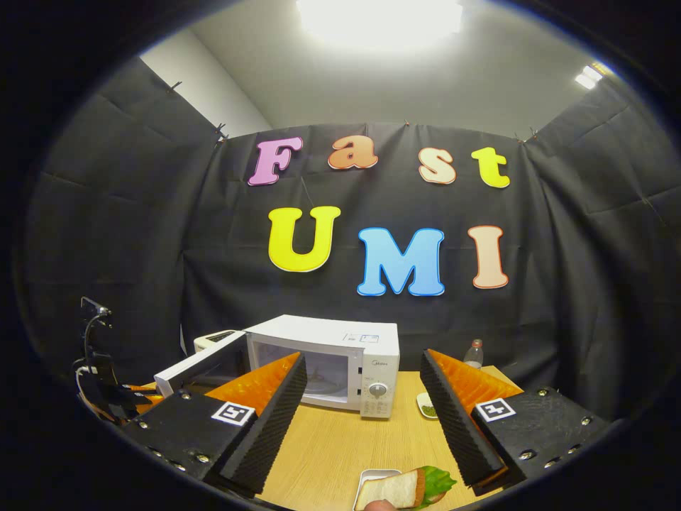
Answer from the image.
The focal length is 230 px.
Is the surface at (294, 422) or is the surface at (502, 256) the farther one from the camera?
the surface at (502, 256)
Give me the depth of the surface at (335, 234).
93.0 cm
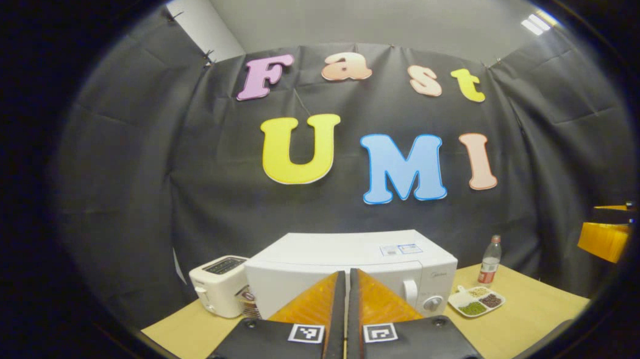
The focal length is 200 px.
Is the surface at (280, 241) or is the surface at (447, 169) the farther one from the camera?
the surface at (447, 169)
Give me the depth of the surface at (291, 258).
39.0 cm
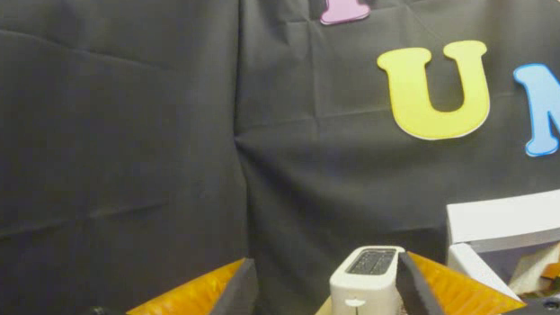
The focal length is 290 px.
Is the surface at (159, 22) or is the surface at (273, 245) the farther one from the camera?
the surface at (273, 245)
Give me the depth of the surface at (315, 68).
94.7 cm
